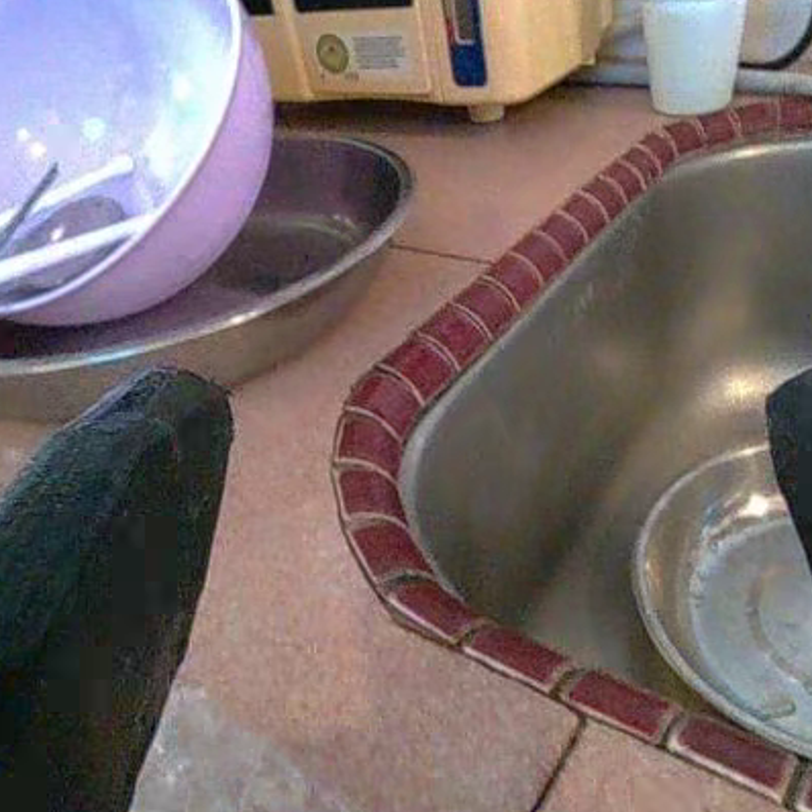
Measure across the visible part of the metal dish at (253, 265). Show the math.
Real size ≈ 14.5 cm
Endpoints: (12, 416), (409, 169)
Size in pixels = sqrt((409 - 12)^2 + (416 - 169)^2) = 468 px
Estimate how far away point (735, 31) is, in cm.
36.9
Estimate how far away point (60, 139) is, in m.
0.316
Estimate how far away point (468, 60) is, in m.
0.372
